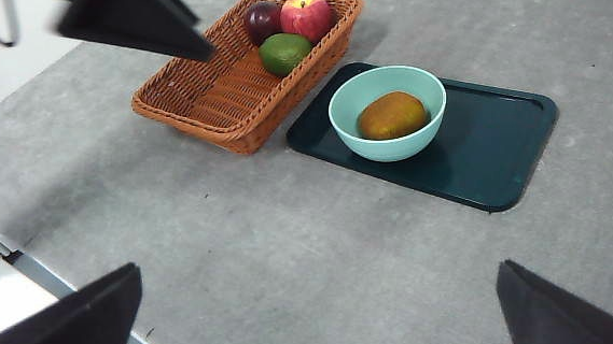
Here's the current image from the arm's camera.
Tell me the along-axis distance from the gripper's tips to the plate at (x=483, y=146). In inches, please. Leave out the unit.

14.4

Distance the end effector must still advance to draw level with the yellowish fruit in inches? Leave out the unit.

14.8

The gripper must shift which way to line up with the yellowish fruit, left or right?

right

